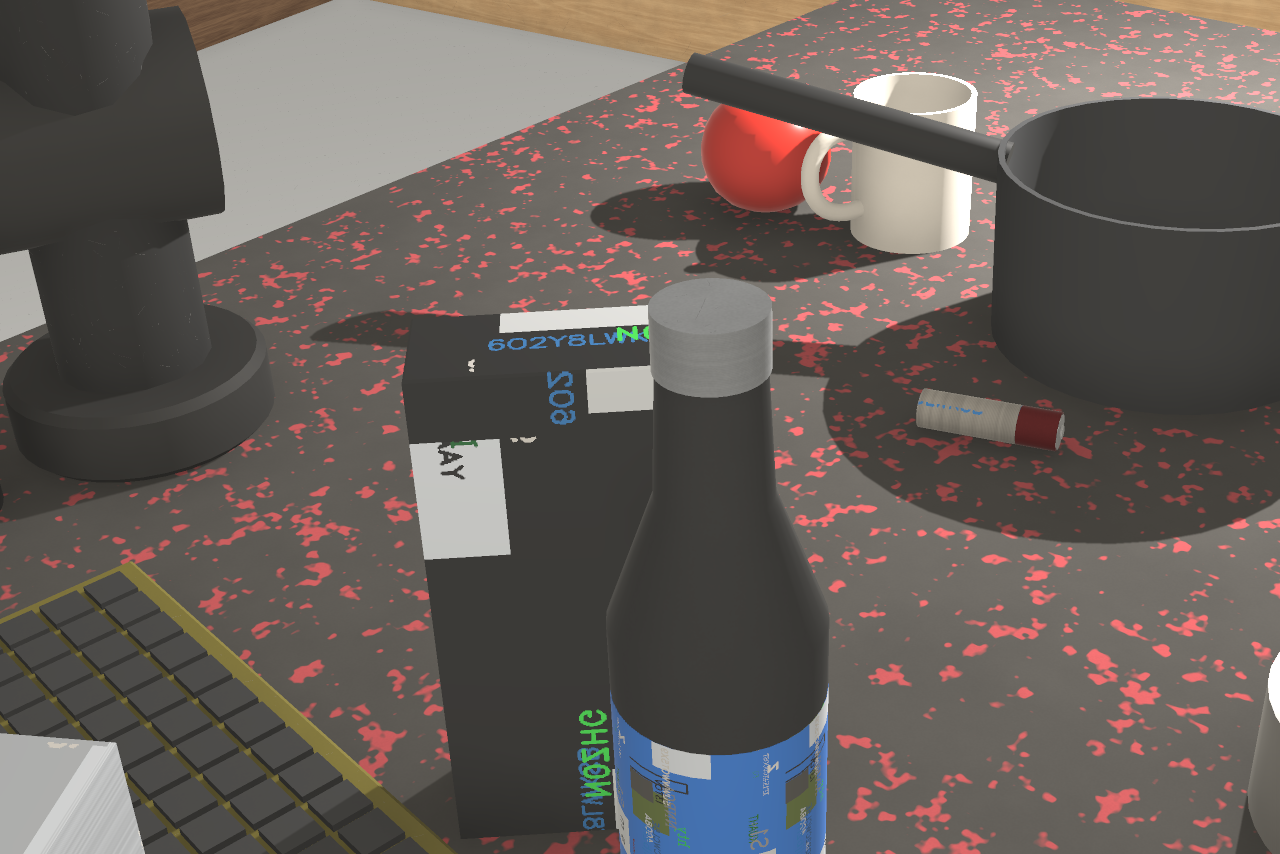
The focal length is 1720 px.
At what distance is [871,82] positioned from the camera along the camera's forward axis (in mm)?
973

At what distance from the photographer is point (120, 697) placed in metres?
0.64

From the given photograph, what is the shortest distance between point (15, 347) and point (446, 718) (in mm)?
468

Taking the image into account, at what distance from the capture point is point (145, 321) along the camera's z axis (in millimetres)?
781

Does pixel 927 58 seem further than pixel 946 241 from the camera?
Yes

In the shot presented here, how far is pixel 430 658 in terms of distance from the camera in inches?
26.43

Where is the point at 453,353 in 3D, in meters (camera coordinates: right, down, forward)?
(-0.055, -0.022, 0.506)

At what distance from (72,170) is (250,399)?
141mm

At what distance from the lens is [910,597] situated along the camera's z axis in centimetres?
69.2

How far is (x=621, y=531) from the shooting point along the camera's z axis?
0.52 m

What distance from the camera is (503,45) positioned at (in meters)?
4.21

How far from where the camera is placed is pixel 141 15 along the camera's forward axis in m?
0.72

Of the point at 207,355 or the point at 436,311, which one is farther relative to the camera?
the point at 436,311

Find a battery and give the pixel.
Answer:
(990,419)

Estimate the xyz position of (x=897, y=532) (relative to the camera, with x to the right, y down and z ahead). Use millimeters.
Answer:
(110, 45, 732)

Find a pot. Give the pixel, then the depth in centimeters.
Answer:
(1088, 270), 78.6 centimeters

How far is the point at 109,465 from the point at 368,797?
0.890ft

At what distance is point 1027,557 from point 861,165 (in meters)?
0.32
